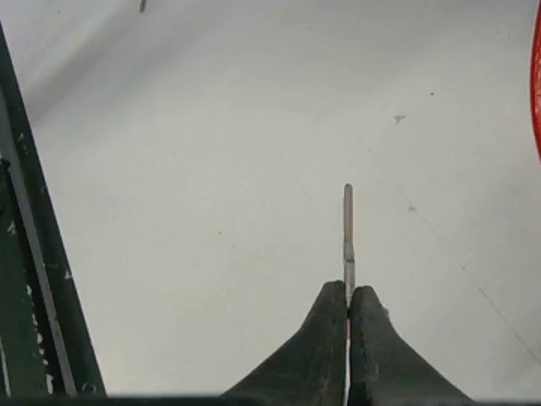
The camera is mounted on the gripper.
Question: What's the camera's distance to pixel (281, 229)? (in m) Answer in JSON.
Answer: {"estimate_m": 0.372}

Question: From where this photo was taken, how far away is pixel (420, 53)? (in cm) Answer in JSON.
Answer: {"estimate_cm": 36.0}

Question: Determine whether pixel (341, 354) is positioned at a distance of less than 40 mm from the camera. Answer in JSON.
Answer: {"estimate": false}

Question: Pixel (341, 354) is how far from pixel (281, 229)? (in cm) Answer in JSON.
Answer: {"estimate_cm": 27.3}

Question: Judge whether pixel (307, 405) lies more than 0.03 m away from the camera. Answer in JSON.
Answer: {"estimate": true}

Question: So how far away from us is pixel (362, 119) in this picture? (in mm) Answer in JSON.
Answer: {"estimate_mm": 367}

